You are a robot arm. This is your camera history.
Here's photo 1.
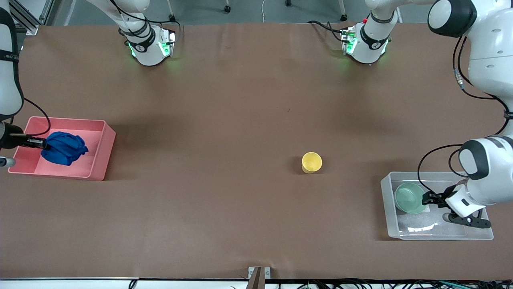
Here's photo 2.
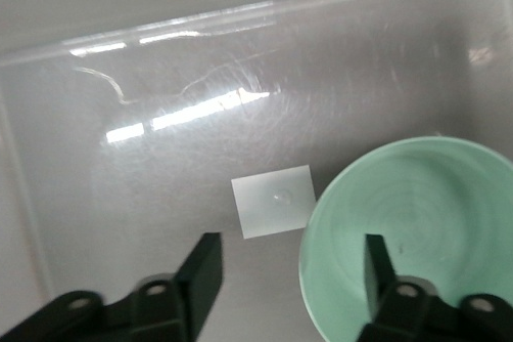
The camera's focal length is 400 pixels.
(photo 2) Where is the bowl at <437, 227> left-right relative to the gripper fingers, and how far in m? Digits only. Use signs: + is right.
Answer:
+0.081
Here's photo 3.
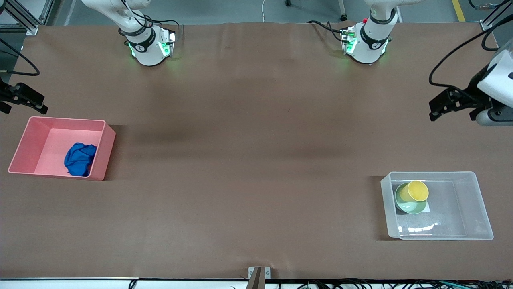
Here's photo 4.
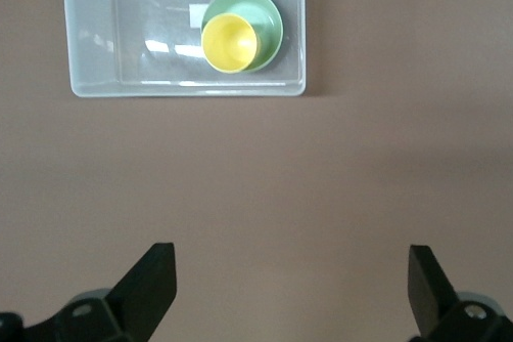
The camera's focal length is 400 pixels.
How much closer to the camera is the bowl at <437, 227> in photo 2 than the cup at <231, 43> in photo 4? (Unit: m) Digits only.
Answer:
0.319
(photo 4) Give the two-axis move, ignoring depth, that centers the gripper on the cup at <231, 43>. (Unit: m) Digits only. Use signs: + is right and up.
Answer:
-0.110, +0.133
